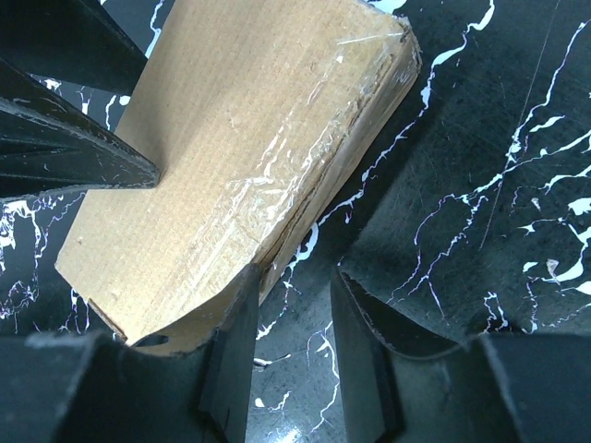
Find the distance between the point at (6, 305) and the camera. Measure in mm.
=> 300
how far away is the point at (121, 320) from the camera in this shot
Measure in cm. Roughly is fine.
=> 17
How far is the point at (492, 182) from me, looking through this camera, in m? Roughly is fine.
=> 0.15
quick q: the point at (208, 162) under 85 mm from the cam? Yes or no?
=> No.
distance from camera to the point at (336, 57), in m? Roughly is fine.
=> 0.13
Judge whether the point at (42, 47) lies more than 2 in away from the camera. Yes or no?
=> Yes.
